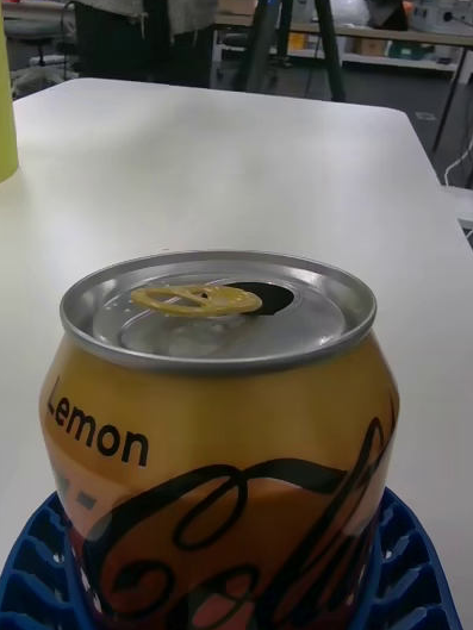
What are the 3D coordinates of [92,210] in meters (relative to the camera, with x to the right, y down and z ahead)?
(-0.128, -0.093, 0.415)

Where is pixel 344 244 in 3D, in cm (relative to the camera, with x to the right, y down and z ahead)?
(9.0, -5.8, 39.2)

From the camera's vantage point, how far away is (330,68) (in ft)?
4.792

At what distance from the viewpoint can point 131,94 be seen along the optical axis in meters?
0.790

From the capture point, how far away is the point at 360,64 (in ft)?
16.554

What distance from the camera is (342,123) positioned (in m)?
0.717

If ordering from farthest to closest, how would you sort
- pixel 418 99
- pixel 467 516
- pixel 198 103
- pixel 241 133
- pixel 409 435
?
pixel 418 99 → pixel 198 103 → pixel 241 133 → pixel 409 435 → pixel 467 516

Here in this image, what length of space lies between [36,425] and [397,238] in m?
0.324

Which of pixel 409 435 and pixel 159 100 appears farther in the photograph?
pixel 159 100

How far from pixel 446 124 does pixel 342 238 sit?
3813 millimetres

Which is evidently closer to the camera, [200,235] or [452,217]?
[200,235]

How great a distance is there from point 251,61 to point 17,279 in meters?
1.248

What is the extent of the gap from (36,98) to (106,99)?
108 mm

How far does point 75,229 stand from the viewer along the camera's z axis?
382 mm

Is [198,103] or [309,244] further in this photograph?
[198,103]

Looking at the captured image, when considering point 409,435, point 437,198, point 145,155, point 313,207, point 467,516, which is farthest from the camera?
point 145,155

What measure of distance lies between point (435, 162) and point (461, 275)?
3.012 meters

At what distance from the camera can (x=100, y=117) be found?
668 mm

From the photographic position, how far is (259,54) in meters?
1.337

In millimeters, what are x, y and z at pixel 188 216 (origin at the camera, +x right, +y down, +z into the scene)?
(-42, -87, 416)

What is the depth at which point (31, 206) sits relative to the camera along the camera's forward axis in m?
0.411

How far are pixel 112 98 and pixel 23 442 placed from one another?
0.704 metres

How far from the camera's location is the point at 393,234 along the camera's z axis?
41.4 cm
